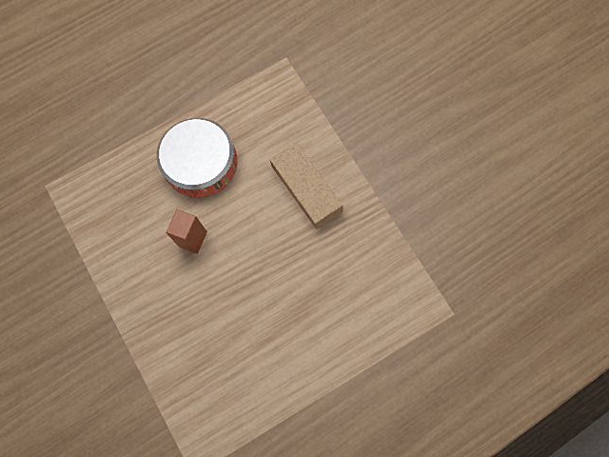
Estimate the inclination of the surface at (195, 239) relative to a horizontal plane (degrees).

90 deg

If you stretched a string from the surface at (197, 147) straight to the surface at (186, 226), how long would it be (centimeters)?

10 centimetres

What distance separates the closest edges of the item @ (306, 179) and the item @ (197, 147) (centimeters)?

4 centimetres

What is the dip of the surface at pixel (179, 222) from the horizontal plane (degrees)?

0 deg

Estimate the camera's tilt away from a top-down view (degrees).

17 deg

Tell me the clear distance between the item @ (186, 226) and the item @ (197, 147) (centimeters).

3 centimetres

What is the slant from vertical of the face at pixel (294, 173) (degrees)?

90 deg

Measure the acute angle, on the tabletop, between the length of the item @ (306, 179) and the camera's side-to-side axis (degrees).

56 deg

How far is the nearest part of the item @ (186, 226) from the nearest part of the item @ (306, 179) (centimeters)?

10 centimetres

